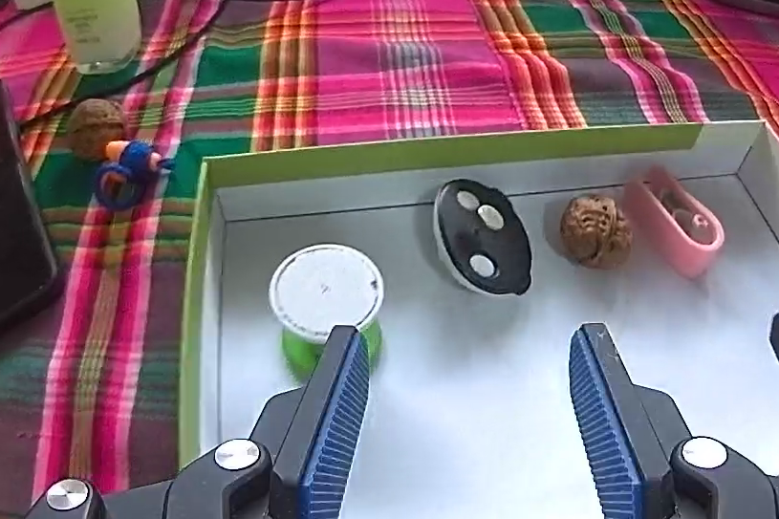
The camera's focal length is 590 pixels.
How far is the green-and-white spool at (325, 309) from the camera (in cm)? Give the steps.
Real span ≈ 3.1 cm
Endpoints: (276, 317), (381, 301)
Apparent span = √((381 − 276)² + (317 − 301)²) = 106 px
Depth = focal length × real span ÷ apparent span = 590 × 3.1 ÷ 106 = 17.3 cm
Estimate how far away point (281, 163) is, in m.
0.21
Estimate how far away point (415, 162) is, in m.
0.22
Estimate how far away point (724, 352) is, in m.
0.20
